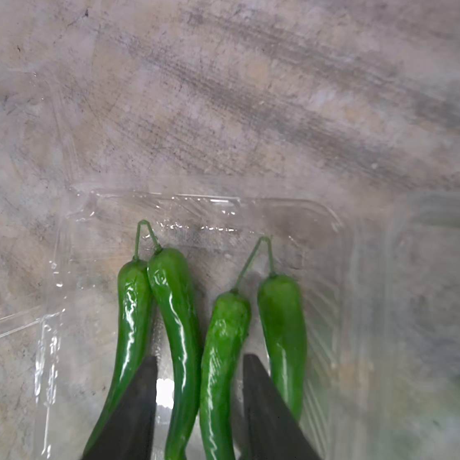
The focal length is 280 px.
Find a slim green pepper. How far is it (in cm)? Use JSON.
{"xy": [272, 295], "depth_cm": 12.8}
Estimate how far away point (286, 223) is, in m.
0.157
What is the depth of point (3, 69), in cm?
23.9
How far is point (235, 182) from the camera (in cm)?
16.8
